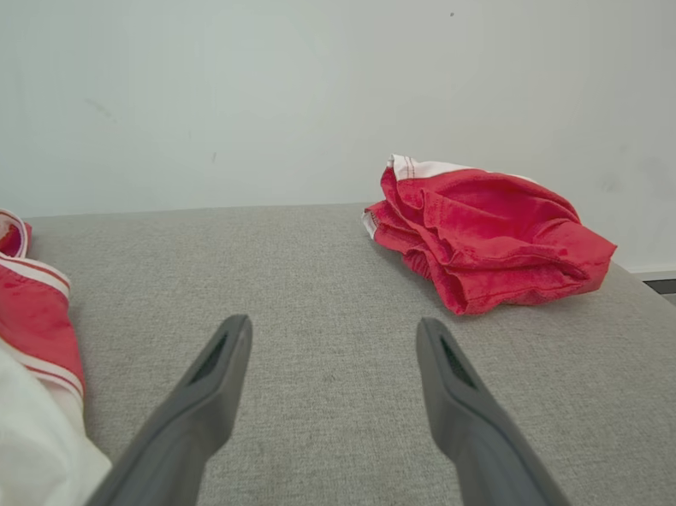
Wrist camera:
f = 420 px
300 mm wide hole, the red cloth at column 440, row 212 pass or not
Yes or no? Yes.
